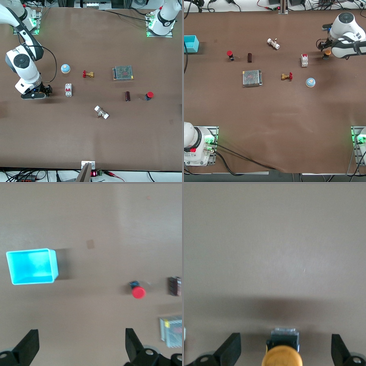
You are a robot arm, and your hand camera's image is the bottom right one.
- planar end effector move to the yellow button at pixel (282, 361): left: 0.004 m; down: 0.014 m
